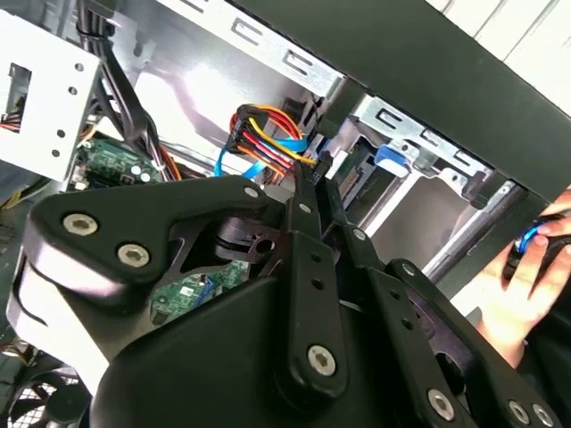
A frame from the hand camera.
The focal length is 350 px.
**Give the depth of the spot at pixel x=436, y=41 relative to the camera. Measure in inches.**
Around 5.3 in.

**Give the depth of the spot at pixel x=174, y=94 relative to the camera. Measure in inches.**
Around 11.9 in.

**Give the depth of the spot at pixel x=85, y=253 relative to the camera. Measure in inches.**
Around 2.5 in.

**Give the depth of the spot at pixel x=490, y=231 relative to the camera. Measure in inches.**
Around 7.4 in.

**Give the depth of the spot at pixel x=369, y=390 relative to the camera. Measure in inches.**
Around 2.8 in.

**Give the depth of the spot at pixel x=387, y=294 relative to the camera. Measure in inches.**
Around 3.7 in.

